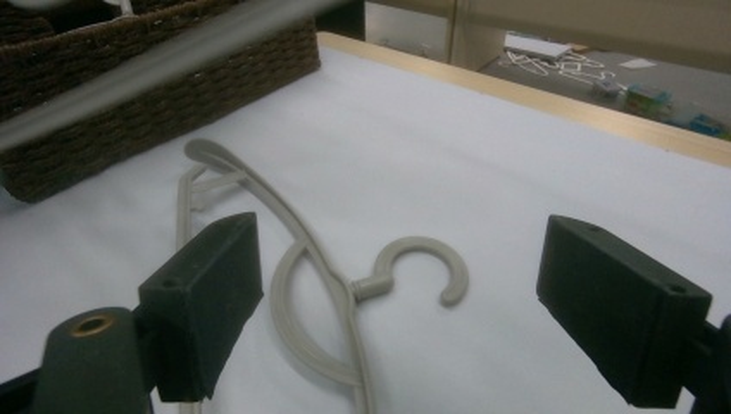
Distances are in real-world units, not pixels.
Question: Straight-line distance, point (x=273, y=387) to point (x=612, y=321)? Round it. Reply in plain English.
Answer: That's roughly 19 centimetres.

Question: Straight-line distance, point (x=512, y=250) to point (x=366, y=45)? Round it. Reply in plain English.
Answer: That's roughly 47 centimetres.

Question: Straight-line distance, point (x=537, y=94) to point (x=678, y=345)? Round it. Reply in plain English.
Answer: That's roughly 49 centimetres.

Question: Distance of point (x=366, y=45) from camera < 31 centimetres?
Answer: no

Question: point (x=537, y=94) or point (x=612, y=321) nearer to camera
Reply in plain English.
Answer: Looks like point (x=612, y=321).

